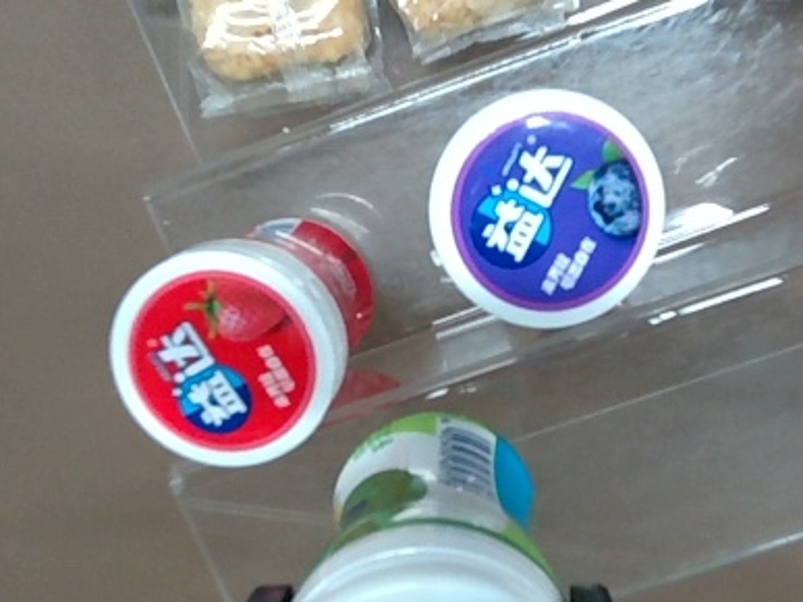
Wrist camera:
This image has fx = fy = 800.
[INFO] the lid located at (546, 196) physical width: 5.4 cm
